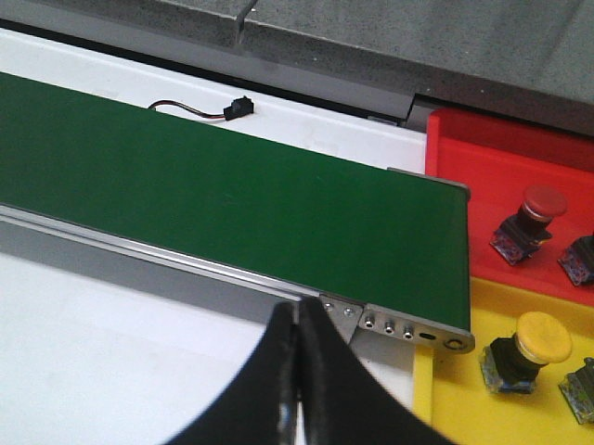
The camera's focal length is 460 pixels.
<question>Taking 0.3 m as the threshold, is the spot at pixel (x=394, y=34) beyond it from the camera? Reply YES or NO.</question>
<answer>YES.</answer>
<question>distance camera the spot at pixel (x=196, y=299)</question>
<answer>Close to 39.3 cm.</answer>
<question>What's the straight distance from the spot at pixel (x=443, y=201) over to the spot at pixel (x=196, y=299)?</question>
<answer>Looks like 23.3 cm.</answer>
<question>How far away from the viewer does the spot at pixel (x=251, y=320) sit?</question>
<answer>It's about 38.7 cm away.</answer>
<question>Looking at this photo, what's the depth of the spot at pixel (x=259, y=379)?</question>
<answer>Approximately 7.8 cm.</answer>
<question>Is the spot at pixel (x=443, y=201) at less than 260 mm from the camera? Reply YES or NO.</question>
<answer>NO.</answer>
